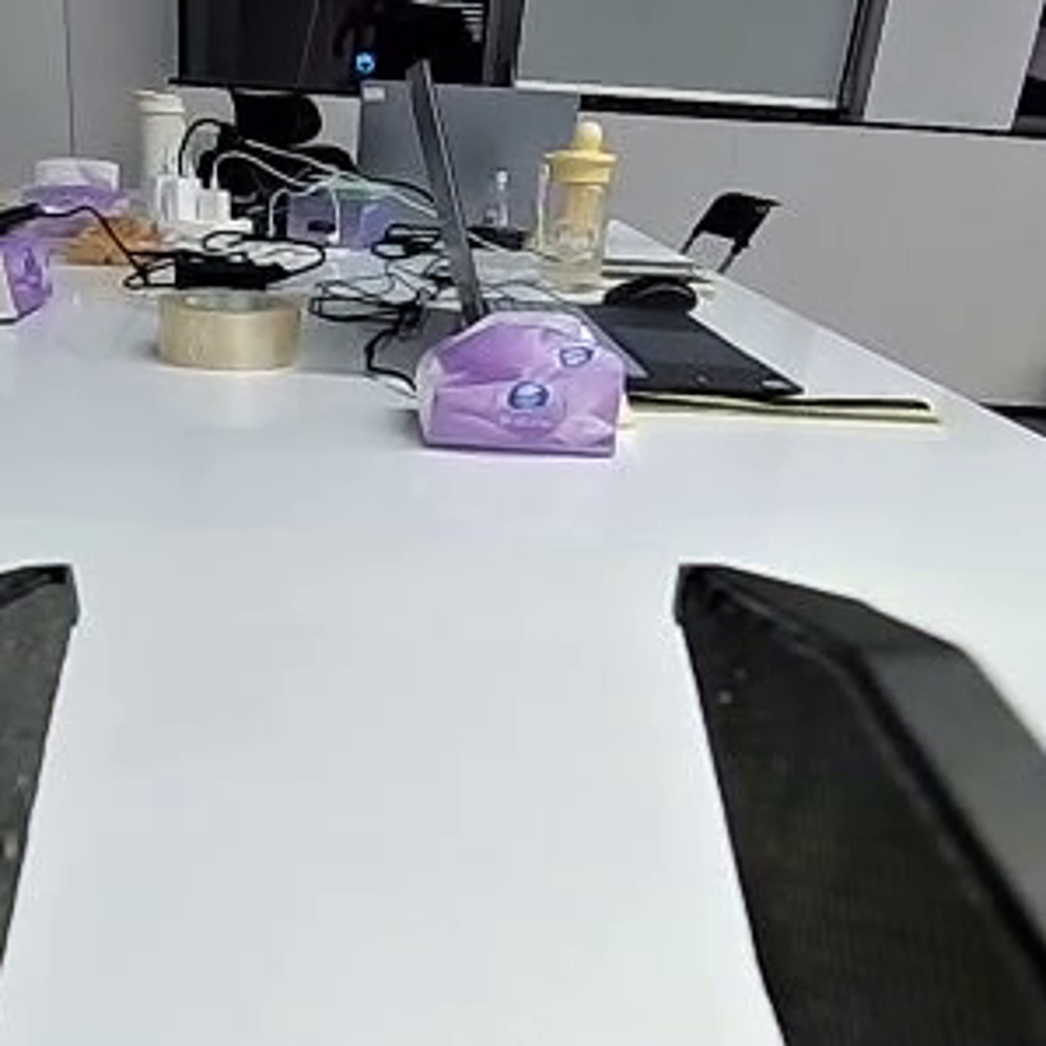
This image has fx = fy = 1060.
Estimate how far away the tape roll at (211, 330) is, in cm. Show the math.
Real size ≈ 10.2 cm
Edges: (162, 330), (299, 330)
Size in pixels = 299 - 162 = 137 px
Depth = focal length * real size / size in pixels = 1060 * 10.2 / 137 = 78.9 cm
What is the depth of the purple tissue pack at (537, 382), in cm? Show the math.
Real size ≈ 12.4 cm
Edges: (417, 375), (620, 387)
Size in pixels = sqrt((620 - 417)^2 + (387 - 375)^2) = 203 px
Depth = focal length * real size / size in pixels = 1060 * 12.4 / 203 = 64.7 cm
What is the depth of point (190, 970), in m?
0.25
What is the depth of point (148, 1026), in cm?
23.7
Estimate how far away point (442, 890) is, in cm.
28.3
